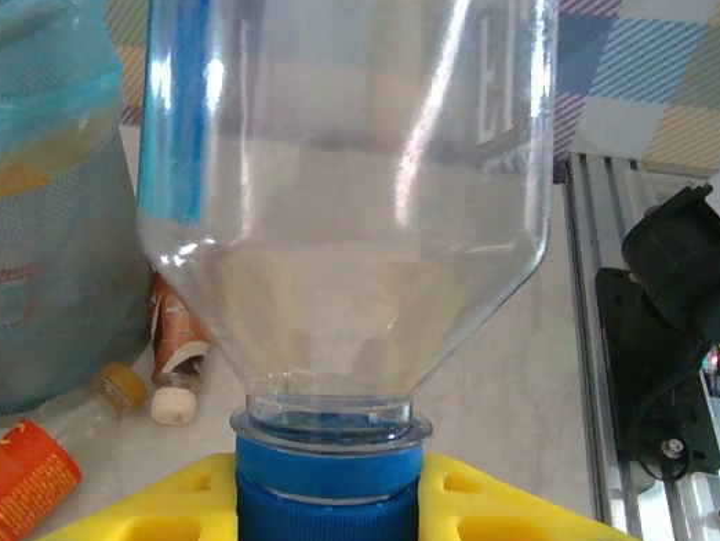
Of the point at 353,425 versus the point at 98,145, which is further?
the point at 98,145

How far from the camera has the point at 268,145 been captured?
69 millimetres

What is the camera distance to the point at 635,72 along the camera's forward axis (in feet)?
2.05

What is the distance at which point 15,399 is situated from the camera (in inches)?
15.18

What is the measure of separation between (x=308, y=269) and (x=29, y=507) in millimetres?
349

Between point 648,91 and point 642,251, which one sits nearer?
point 642,251

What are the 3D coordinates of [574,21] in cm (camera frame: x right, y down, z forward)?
(22.9, -26.7, 60.1)

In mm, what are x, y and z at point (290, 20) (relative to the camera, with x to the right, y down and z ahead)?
(-9, -32, 69)

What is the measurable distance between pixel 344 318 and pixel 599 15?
0.64 m

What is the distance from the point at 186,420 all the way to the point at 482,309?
370 mm

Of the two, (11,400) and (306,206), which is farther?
(11,400)

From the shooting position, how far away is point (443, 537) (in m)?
0.07

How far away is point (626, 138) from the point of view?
67.8 cm

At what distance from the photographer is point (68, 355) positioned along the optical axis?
1.284 ft

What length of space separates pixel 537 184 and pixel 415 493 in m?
0.05

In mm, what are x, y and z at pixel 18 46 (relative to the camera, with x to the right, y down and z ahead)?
(-168, -111, 257)

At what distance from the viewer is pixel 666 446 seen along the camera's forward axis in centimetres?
40.3

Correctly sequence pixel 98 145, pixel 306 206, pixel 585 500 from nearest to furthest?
pixel 306 206, pixel 98 145, pixel 585 500

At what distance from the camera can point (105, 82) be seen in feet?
1.00

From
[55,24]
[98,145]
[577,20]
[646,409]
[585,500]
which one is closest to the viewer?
[55,24]

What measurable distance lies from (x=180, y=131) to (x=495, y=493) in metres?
0.07

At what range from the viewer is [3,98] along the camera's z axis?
10.05 inches

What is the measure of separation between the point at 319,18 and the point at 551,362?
0.45m
